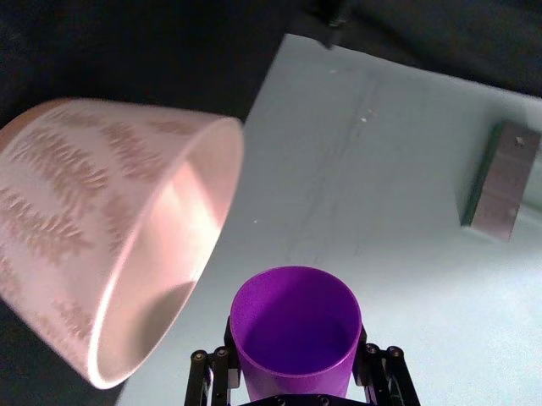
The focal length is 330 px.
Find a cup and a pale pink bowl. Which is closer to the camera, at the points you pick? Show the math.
Cup: pixel (295, 332), depth ≈ 16.6 cm
Pale pink bowl: pixel (111, 238), depth ≈ 10.6 cm
Comparison: 10.6 < 16.6
Closer to the camera: pale pink bowl
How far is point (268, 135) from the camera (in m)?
0.783
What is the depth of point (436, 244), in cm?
74.6
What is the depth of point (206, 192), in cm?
22.4
